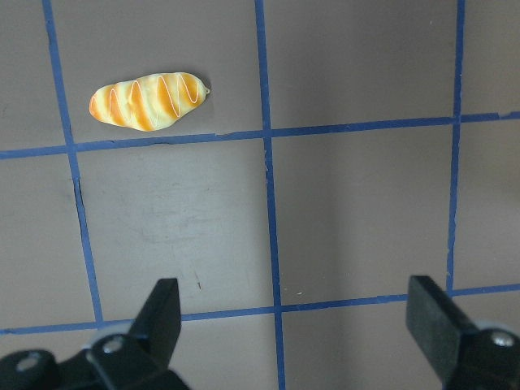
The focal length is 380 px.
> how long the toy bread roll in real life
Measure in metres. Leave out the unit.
0.136
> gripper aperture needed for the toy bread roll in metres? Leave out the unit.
0.060
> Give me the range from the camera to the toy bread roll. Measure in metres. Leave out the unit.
0.421
